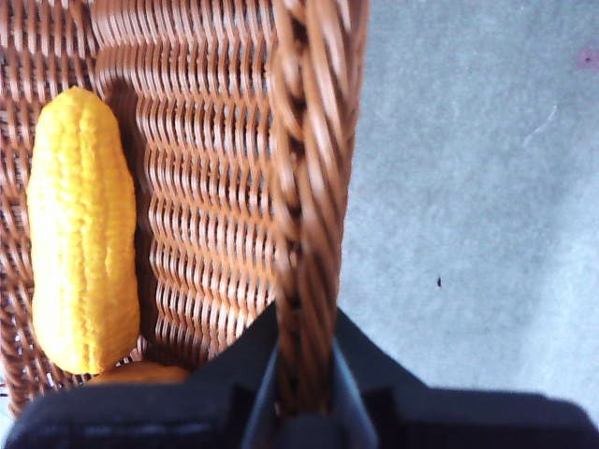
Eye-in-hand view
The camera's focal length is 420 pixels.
Locate the wicker basket and estimate the distance from the camera (mm). Write absent for anything that's not in the picture.

[309, 186], 89 mm

Find the depth of the spot at [361, 293]. Answer in mm.

Roughly 278 mm from the viewpoint.

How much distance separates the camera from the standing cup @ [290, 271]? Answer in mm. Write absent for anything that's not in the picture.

absent

In this picture, how far from the camera is the spot at [312, 353]? Answer in mm.

Its depth is about 97 mm.

